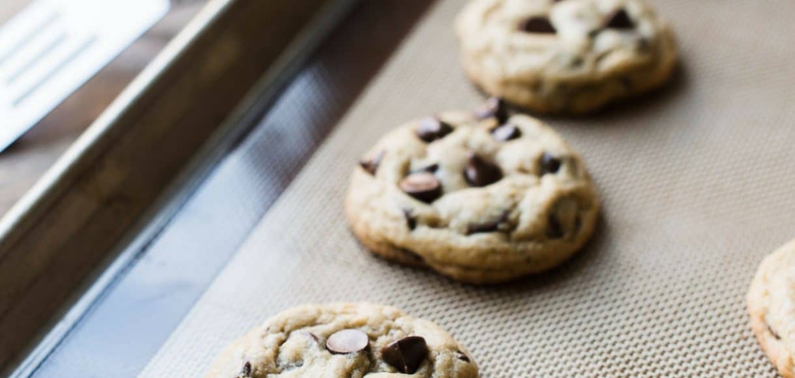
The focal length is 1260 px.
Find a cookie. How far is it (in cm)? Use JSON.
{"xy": [474, 197], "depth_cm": 36.2}
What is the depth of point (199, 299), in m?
0.36
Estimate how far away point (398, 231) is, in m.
0.36
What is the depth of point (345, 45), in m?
0.44
